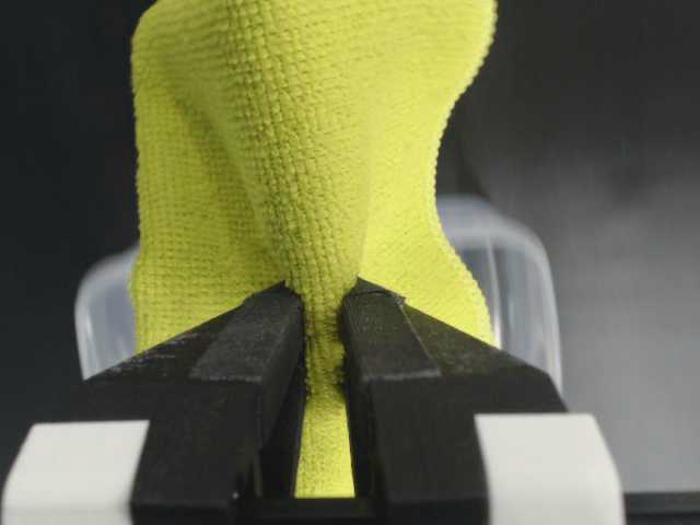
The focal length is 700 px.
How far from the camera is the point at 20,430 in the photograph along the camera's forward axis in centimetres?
38.1

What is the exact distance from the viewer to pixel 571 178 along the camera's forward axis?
343 mm

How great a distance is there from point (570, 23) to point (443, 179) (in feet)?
0.304

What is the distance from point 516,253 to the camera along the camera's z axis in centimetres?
35.3

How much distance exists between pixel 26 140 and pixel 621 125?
0.287 m

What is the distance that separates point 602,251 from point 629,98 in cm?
7.6

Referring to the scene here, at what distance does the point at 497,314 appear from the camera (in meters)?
0.362

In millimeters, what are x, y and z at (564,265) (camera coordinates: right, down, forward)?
(116, 4, 355)

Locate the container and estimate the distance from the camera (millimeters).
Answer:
(503, 263), 353 millimeters

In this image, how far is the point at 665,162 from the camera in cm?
34.0

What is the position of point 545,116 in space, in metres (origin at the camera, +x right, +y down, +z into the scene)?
(0.100, -0.068, 0.335)

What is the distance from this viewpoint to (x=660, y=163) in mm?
340

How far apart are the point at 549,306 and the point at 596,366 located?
4.5 centimetres

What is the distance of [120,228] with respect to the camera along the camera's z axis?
1.125ft

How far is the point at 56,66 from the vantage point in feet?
1.057

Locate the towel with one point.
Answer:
(306, 142)
